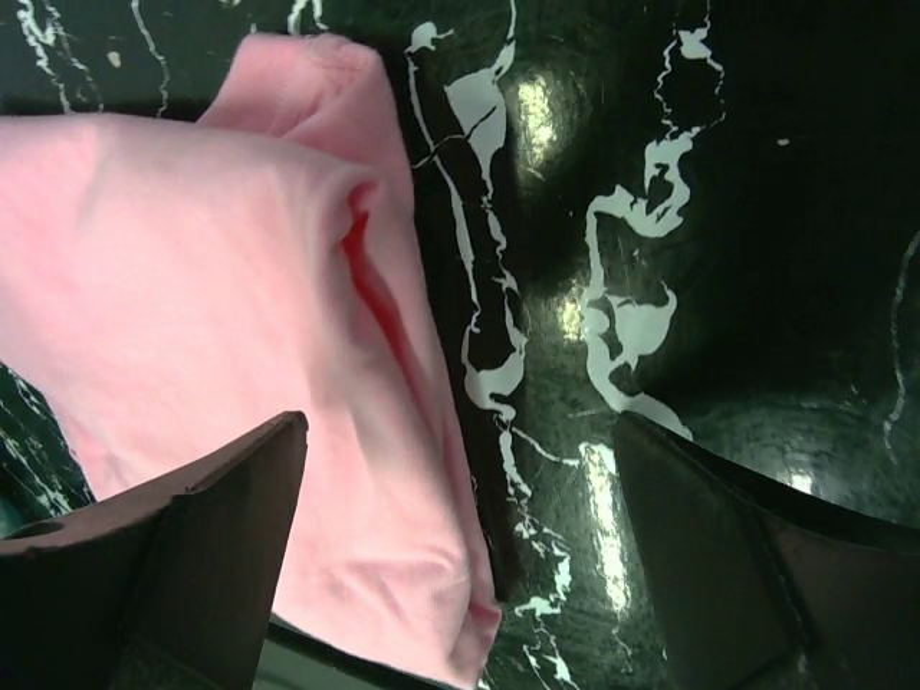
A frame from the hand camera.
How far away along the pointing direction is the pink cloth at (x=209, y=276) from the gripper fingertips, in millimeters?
33 millimeters.
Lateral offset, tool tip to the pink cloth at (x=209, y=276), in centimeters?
6.8 centimeters to the left.
